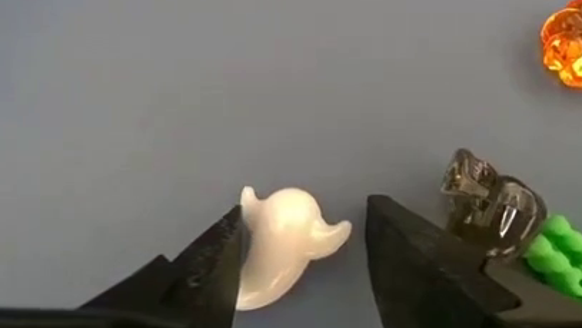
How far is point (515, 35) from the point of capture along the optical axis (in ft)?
0.410

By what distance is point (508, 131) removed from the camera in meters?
0.120

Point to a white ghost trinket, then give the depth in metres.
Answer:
[282, 247], 0.101 metres

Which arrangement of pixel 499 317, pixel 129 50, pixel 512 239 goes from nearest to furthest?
pixel 499 317 → pixel 512 239 → pixel 129 50

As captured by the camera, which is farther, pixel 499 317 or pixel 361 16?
pixel 361 16

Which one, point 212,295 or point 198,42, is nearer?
point 212,295

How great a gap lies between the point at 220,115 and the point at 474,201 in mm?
62

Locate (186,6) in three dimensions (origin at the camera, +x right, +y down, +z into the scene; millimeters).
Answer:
(-29, -43, 122)

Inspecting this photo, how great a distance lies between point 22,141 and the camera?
0.371 ft

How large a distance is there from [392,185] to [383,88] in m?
0.025

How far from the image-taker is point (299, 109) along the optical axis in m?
0.118

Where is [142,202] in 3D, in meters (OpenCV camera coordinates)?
(-0.037, 0.010, 0.112)

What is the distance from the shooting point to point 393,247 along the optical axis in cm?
8.7

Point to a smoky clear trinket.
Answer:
(489, 204)

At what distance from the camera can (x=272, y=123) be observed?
0.385ft

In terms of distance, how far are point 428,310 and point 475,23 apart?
82mm

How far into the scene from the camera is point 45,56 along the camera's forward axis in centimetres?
11.8

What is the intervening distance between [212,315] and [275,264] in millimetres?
30

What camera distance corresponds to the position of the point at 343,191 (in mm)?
115
